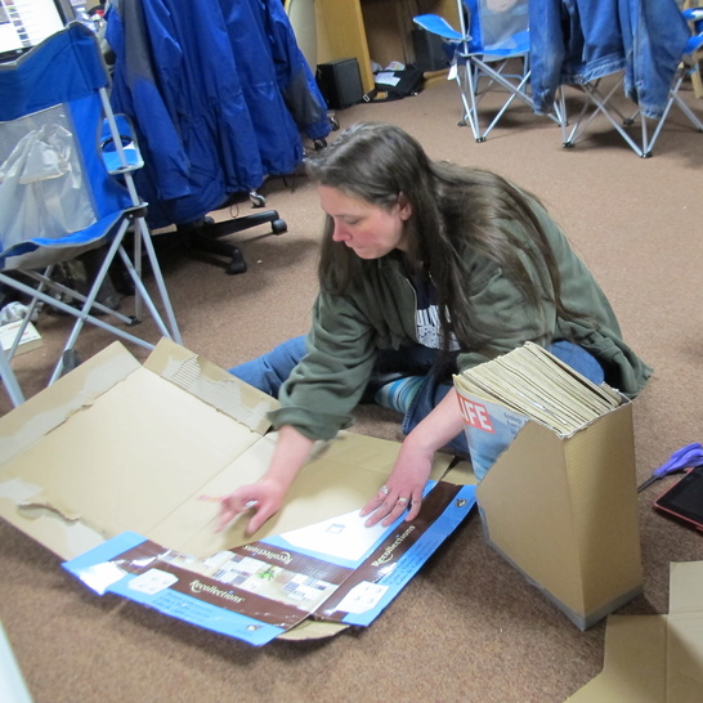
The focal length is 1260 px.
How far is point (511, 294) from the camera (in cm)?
207.0
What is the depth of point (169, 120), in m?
3.005
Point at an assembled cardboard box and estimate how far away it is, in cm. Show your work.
Location: (564, 507)
Endpoints: (477, 394), (613, 608)
Size in pixels = sqrt((613 - 477)**2 + (608 - 394)**2) = 254 px
Real size ~ 37.7 cm
Distance = focal length * real size / size in pixels = 1260 * 37.7 / 254 = 187.0 cm
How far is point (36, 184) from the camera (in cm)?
258.2
